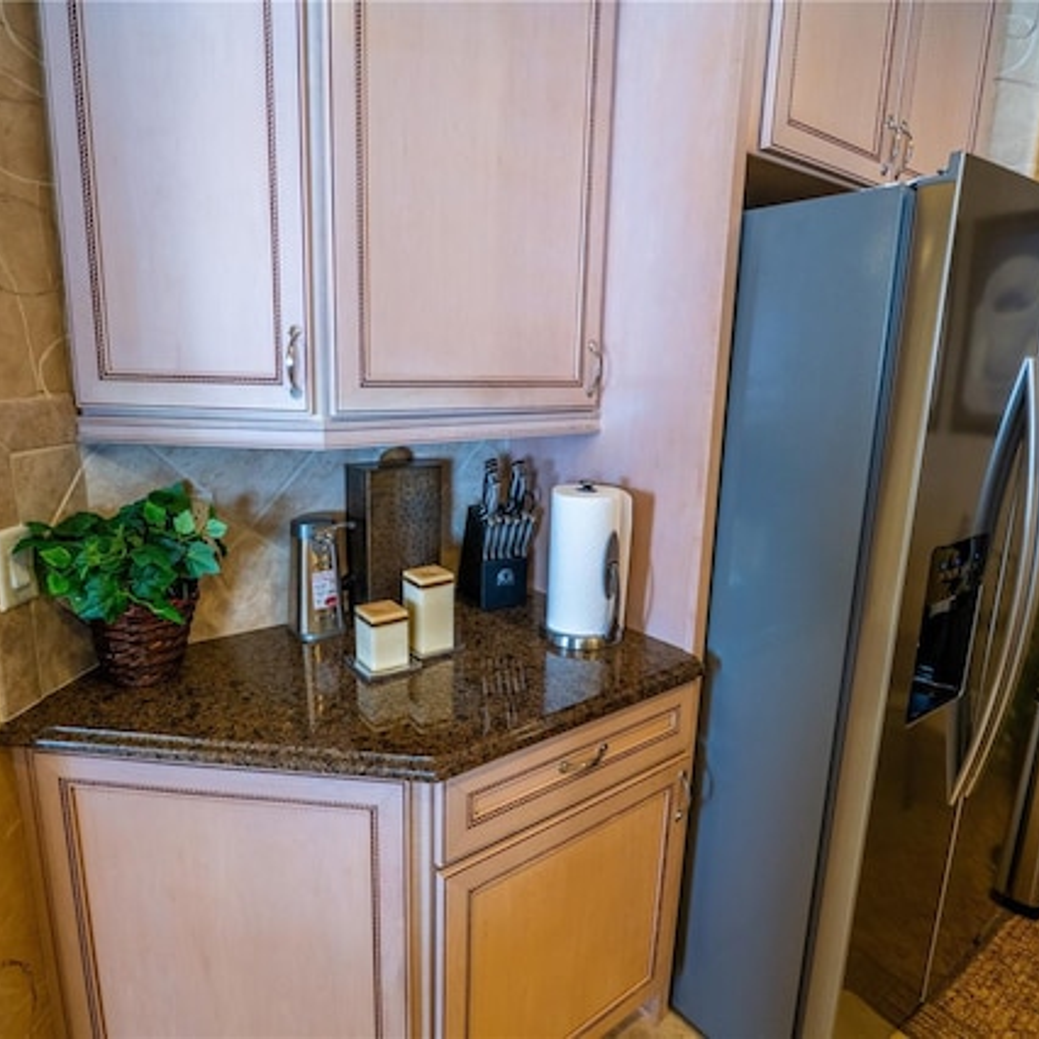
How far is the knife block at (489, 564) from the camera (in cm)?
164.7
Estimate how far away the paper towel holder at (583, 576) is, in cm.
142.2
